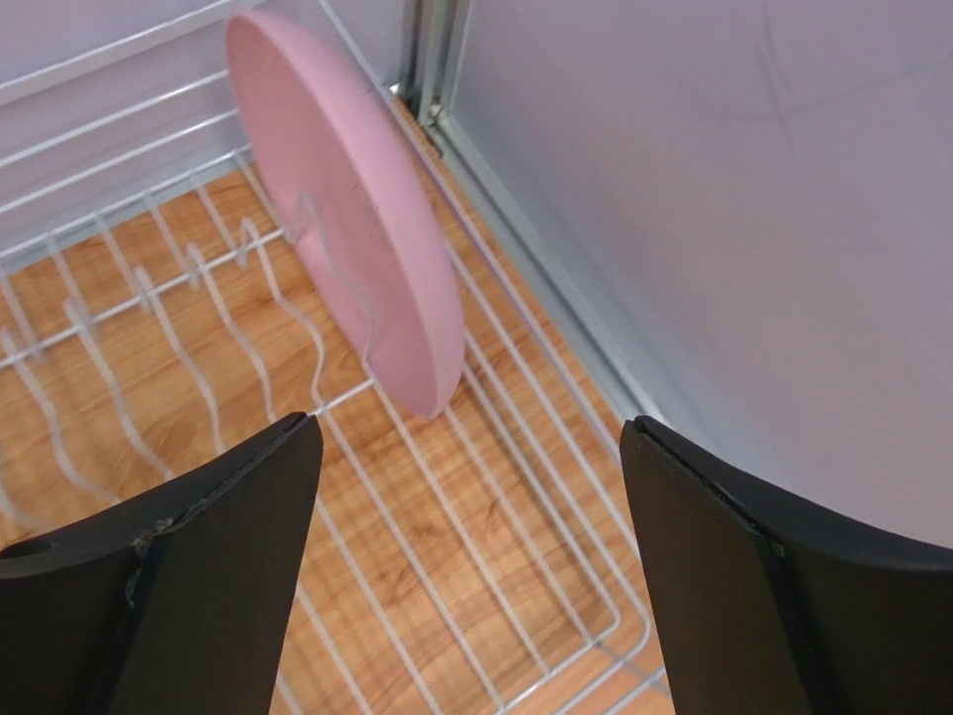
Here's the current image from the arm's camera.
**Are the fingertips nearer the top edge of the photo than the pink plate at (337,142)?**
no

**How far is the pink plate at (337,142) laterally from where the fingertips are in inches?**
left 1.7 inches

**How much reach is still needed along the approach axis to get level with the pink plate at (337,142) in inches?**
4.3 inches

